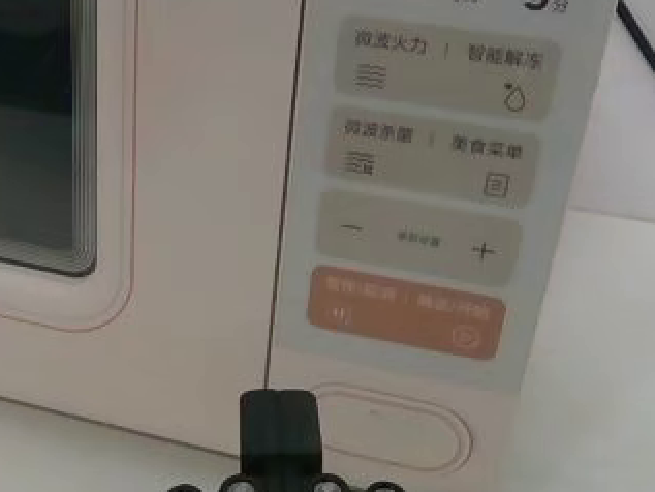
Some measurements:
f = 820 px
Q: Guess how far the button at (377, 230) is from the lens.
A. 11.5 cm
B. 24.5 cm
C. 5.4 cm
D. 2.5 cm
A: B
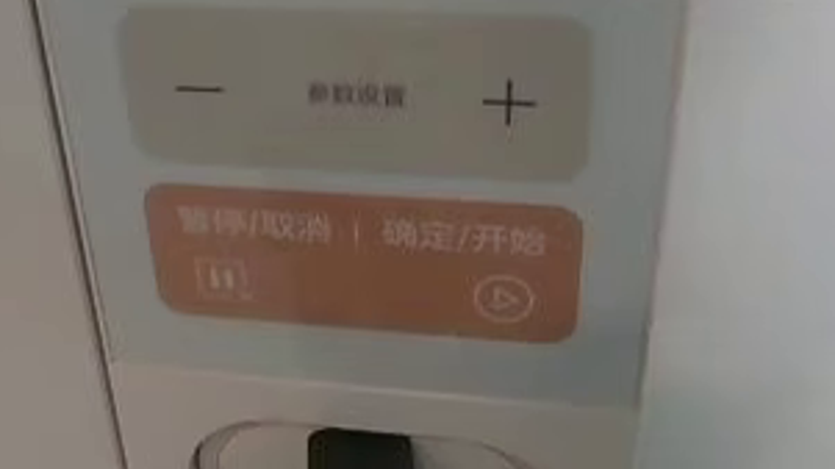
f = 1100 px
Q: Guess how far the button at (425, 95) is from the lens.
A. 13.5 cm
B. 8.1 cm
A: A
